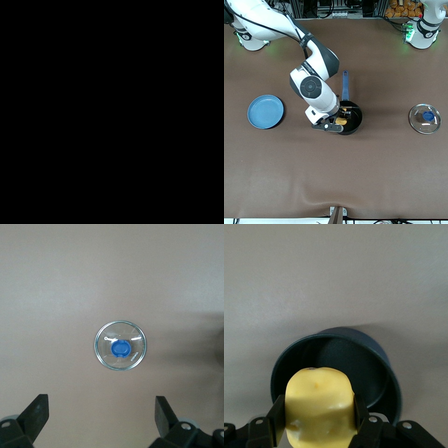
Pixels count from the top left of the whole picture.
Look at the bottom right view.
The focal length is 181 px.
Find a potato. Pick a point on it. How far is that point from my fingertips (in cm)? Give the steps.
Where the fingertips would meet: pixel (320, 402), depth ~ 16.4 cm
Potato: pixel (319, 403), depth ~ 13.4 cm
Ahead = object depth - fingertip depth = 13.4 - 16.4 = -3.0 cm
Right of the fingertips ~ 0.1 cm
Down from the fingertips ~ -1.0 cm
Distance = sqrt(ahead**2 + right**2 + down**2) = sqrt((-3.0)**2 + 0.1**2 + (-1.0)**2) = 3.2 cm
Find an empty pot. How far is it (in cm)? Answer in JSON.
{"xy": [337, 359], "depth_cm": 30.3}
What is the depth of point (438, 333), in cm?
25.9
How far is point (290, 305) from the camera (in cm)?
30.5
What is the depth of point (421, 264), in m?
0.247
